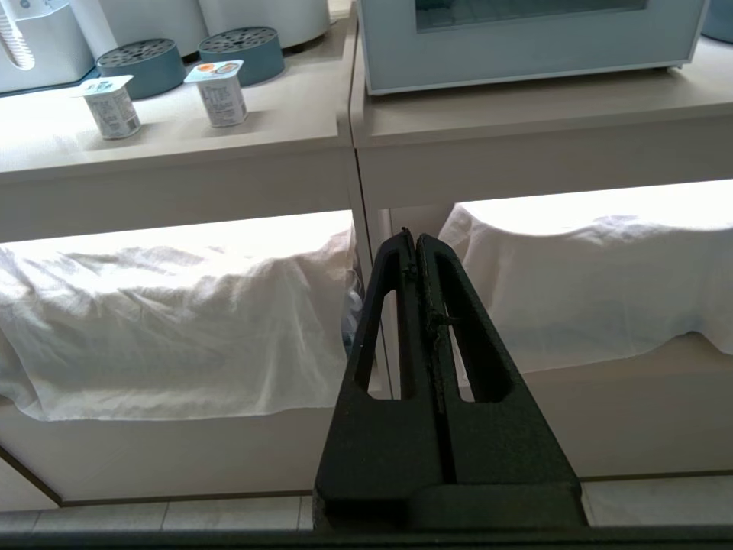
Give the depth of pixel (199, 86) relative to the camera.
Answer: 58.7 centimeters
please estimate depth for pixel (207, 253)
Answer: 93.8 centimeters
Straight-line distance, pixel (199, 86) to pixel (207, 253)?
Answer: 40.8 centimeters
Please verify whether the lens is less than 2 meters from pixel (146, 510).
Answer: yep
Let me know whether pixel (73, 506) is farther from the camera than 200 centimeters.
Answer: nope
